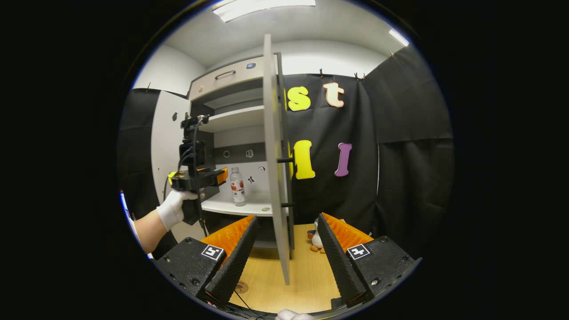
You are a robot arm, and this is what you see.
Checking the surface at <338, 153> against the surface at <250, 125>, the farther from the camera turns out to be the surface at <338, 153>.
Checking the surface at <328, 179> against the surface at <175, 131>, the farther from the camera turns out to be the surface at <328, 179>.
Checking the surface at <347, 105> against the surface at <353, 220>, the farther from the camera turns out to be the surface at <353, 220>.
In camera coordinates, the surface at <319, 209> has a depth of 111 cm.
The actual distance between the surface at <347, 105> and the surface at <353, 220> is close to 122 cm.
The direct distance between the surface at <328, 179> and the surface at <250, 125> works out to 75 cm.
